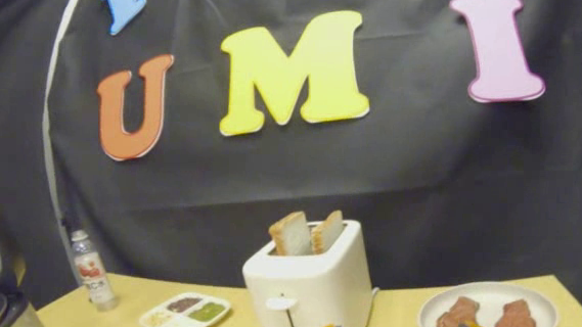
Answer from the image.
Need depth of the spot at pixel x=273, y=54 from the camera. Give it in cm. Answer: Maybe 75.9 cm.
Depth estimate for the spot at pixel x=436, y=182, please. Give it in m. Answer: Close to 0.612 m.
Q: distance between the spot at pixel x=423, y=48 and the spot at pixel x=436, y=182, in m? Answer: Around 0.334 m.
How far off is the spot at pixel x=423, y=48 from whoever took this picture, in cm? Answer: Approximately 63.0 cm.
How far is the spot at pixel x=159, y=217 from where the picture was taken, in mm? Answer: 829 mm.
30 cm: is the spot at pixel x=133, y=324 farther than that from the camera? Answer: yes
